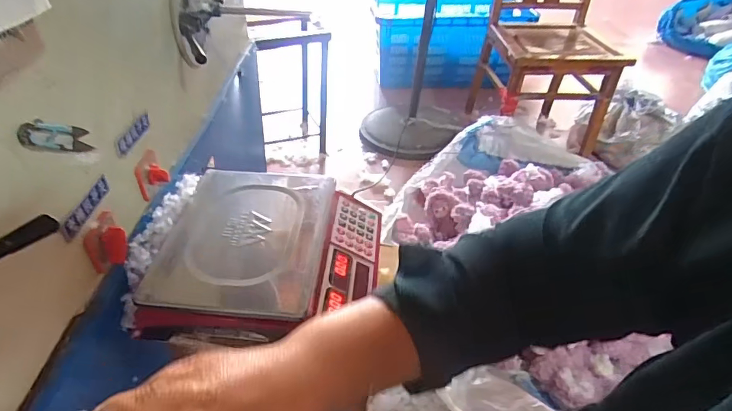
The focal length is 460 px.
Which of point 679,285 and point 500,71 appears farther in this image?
point 500,71

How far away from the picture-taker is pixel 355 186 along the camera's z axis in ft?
5.594

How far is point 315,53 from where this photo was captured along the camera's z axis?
160.3 centimetres

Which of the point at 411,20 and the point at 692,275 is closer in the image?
the point at 692,275

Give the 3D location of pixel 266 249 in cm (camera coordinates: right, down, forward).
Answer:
(-14.0, 6.1, 62.7)

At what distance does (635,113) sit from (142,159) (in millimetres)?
1774

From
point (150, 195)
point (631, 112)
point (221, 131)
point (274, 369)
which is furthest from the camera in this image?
point (631, 112)

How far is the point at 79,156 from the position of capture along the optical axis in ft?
1.629

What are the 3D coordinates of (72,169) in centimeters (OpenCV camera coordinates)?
(-33.0, -4.0, 49.0)

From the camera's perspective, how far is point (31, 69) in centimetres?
42.1

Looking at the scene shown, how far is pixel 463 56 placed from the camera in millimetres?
2242

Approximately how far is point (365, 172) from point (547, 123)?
3.073 ft

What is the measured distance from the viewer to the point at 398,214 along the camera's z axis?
1.339m

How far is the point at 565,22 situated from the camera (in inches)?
76.78

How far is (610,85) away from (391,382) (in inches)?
69.05

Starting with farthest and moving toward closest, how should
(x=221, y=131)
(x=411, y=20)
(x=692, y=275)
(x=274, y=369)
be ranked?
(x=411, y=20) > (x=221, y=131) > (x=274, y=369) > (x=692, y=275)

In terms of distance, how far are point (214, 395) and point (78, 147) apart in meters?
0.401

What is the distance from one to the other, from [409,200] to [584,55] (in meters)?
0.835

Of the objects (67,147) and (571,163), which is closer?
(67,147)

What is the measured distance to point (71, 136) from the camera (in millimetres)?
481

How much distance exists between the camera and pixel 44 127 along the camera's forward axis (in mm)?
436

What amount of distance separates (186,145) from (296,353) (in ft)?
2.101

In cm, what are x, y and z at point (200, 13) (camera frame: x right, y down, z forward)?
(-28.6, -33.0, 77.4)
